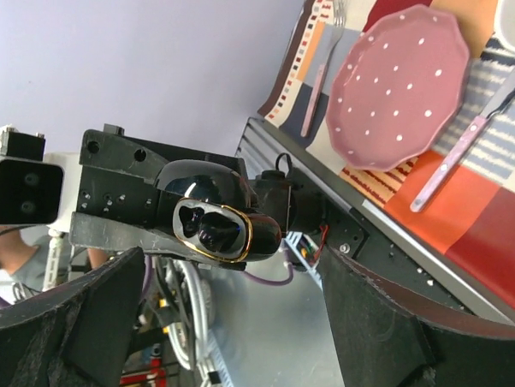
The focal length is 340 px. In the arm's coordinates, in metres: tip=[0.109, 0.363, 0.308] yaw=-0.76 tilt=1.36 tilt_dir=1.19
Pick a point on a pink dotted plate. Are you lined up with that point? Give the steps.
Pink dotted plate: pixel (399, 81)
Where the gripper would land, going straight down: (232, 253)
Gap right in the picture ~ -0.072 m (measured parallel to the ground, though from here the point appears right of the landing spot)
Gap up in the picture ~ 0.238 m
Picture right, in the arm's axes = (cos(yaw), sin(yaw)) = (cos(-0.76), sin(-0.76)) = (0.725, -0.689)
Picture up, in the arm's axes = (-sin(yaw), cos(yaw)) = (0.689, 0.725)
Move = gap right * picture right + gap up * picture up = -0.072 * (0.725, -0.689) + 0.238 * (0.689, 0.725) = (0.112, 0.222) m
Target = tip + move = (0.109, 0.363) + (0.112, 0.222) = (0.221, 0.585) m
Distance to move = sqrt(0.112**2 + 0.222**2) = 0.249 m
Lined up (within 0.02 m)? 0.249 >= 0.02, so no
